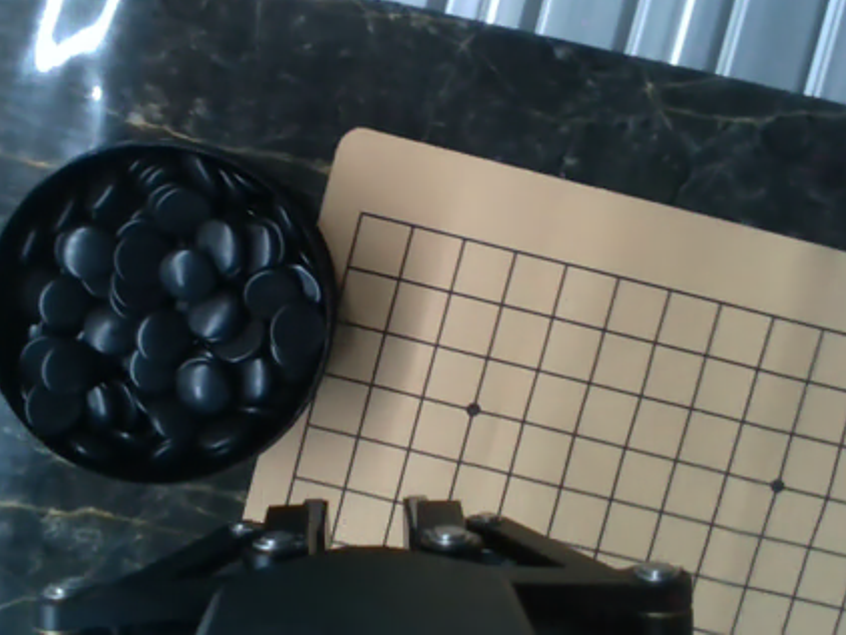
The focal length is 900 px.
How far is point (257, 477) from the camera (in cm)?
39.3
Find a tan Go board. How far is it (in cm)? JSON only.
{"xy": [620, 357], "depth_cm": 39.0}
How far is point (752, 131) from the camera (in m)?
0.384
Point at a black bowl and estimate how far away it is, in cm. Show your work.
Pixel: (157, 355)
Opposite edges: (159, 143), (159, 481)
Span in the image = 481 - 143 = 338 px
Real span: about 12.7 cm
Distance from the camera = focal length * real span / span in the image = 900 * 12.7 / 338 = 33.8 cm
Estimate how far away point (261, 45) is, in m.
0.378
